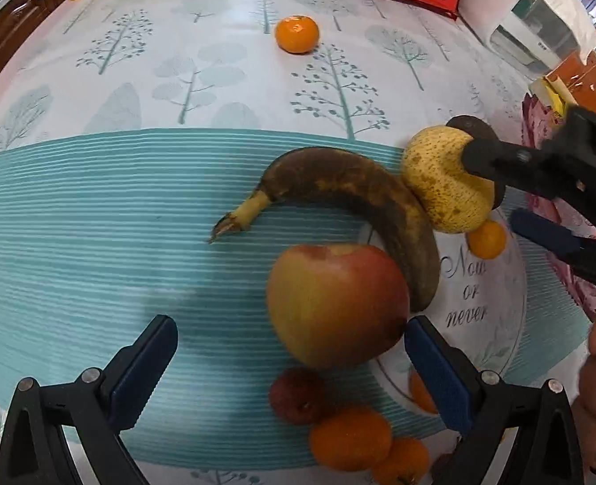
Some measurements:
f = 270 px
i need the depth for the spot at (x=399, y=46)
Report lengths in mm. I'd say 254 mm.
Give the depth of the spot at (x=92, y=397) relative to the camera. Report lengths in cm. The camera is 5 cm from the spot at (x=92, y=397).
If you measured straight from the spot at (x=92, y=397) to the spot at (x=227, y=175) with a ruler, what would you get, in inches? About 6 in apart.
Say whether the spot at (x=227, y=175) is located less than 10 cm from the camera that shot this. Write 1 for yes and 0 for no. 0
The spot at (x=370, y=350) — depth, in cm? It's about 11 cm away.
